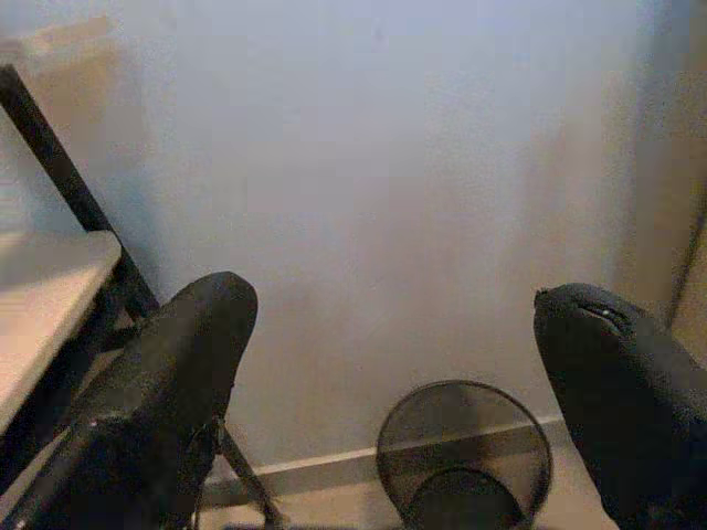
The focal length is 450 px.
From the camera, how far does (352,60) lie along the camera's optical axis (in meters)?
0.430

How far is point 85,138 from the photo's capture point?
437 millimetres

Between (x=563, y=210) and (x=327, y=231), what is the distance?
11.55 inches

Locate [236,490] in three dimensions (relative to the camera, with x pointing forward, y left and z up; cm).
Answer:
(84.5, 22.7, -42.9)

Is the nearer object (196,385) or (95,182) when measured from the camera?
(196,385)

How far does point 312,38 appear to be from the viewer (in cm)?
41.5

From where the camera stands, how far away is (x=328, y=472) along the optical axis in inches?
32.71

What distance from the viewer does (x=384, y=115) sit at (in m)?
0.466

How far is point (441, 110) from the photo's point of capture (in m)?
0.470

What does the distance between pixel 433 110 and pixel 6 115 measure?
41.2 centimetres

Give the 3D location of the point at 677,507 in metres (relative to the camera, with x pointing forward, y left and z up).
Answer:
(0.061, -0.043, -0.033)

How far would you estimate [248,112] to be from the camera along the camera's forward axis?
449mm

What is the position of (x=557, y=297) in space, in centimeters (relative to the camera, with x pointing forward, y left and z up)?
(9.1, -4.1, -0.7)

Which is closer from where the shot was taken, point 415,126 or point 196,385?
point 196,385

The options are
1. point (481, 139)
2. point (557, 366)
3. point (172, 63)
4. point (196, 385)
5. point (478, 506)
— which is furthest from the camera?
point (478, 506)

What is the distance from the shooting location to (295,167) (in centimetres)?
49.0

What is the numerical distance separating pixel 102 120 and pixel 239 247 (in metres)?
0.192

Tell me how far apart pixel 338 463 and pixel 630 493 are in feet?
2.704

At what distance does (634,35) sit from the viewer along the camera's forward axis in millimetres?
445

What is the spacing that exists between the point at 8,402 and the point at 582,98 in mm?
580

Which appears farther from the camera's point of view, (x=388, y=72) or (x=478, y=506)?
(x=478, y=506)

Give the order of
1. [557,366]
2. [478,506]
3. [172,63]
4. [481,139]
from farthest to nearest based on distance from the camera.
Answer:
[478,506] → [481,139] → [172,63] → [557,366]

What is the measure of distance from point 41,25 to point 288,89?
0.211 metres
